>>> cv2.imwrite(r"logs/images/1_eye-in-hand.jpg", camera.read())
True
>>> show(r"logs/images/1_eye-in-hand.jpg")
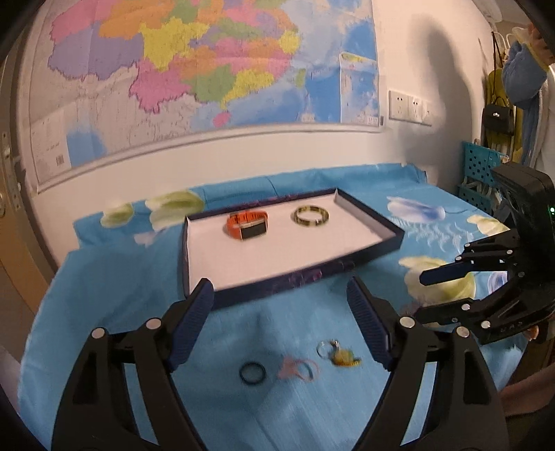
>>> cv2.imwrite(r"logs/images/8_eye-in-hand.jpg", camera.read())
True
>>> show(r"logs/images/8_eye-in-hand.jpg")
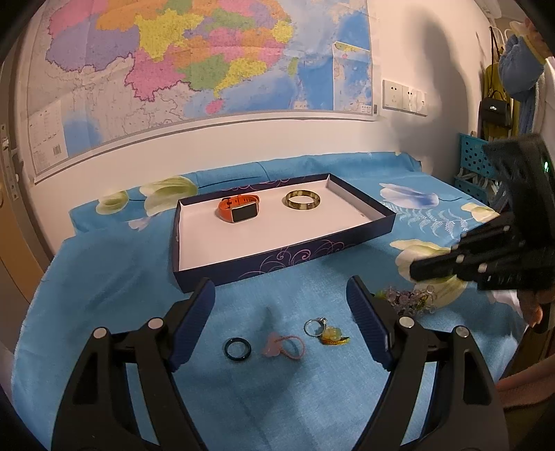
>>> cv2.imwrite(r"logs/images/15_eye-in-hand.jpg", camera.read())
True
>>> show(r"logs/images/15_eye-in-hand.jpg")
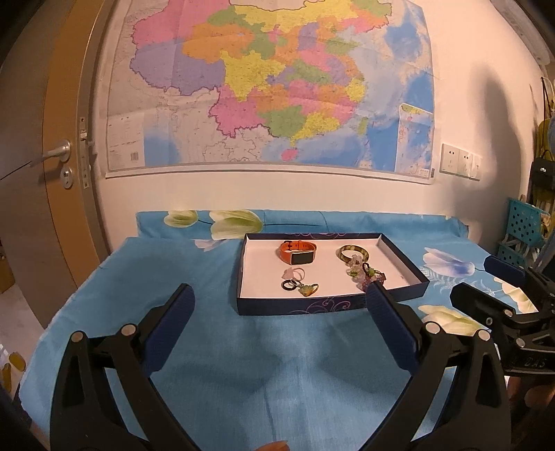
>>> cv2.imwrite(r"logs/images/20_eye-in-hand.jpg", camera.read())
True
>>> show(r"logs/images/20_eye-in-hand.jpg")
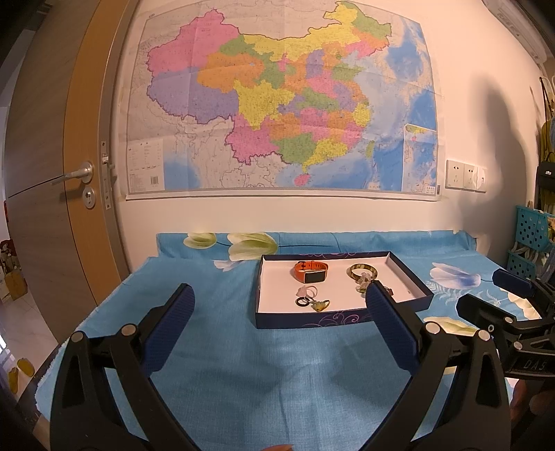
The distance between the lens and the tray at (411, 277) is 356 millimetres.
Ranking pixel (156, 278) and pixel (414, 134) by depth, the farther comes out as pixel (414, 134).
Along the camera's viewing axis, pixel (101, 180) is 366 millimetres out.
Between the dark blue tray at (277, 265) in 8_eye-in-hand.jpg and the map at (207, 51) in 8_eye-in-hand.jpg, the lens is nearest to the dark blue tray.
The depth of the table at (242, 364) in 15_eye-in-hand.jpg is 189 millimetres.
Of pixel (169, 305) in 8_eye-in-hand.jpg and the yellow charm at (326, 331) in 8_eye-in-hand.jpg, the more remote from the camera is pixel (169, 305) in 8_eye-in-hand.jpg.
